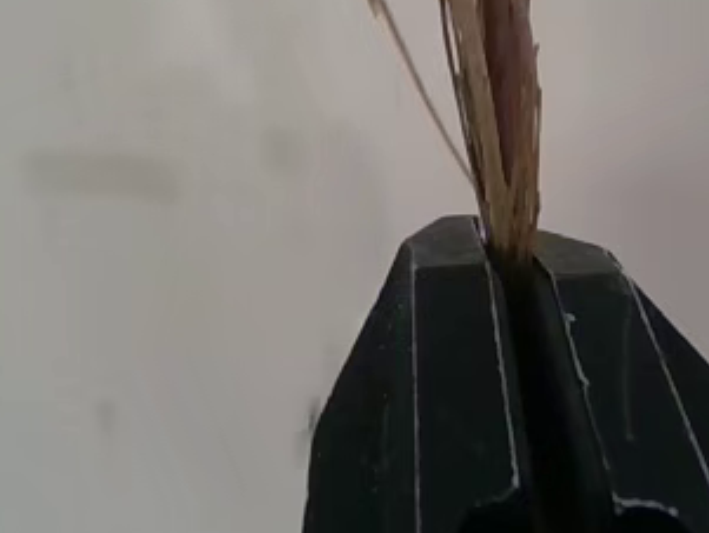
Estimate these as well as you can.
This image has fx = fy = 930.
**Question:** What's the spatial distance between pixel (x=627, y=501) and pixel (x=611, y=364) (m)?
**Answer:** roughly 0.011 m

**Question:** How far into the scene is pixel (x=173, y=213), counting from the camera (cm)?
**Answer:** roughly 16.2 cm

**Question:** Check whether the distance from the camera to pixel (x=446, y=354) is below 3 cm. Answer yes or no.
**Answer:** no

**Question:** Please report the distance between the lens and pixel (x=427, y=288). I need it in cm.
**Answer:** roughly 7.8 cm

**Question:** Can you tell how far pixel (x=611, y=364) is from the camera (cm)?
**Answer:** roughly 7.0 cm

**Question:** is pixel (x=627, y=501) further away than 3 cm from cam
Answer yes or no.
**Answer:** yes

